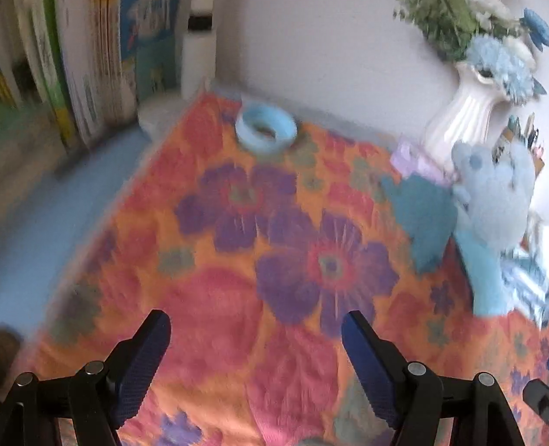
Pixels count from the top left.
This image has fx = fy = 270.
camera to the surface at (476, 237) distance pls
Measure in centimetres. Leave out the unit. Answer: 21.2
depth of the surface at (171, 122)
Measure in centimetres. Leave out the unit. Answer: 26.1
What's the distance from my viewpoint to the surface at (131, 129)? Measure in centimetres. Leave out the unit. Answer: 29.5
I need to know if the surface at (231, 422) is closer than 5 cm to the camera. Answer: no
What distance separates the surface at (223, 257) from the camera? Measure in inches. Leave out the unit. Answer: 7.2
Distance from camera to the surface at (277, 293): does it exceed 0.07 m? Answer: yes
